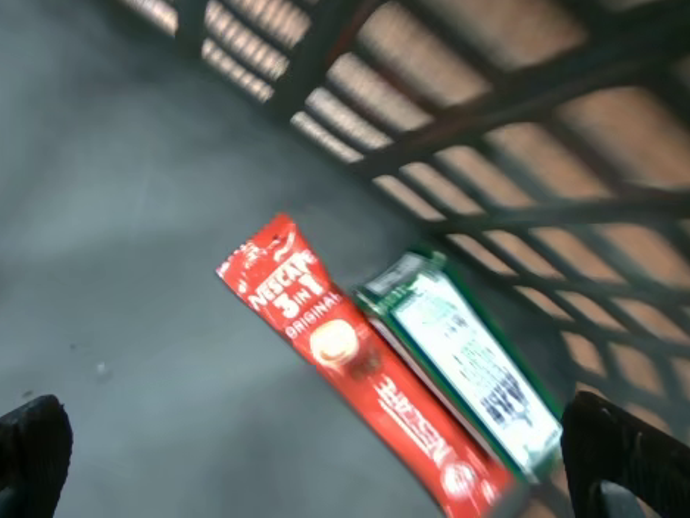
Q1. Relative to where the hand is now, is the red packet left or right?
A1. left

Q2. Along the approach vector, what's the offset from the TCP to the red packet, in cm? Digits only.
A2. 8.9

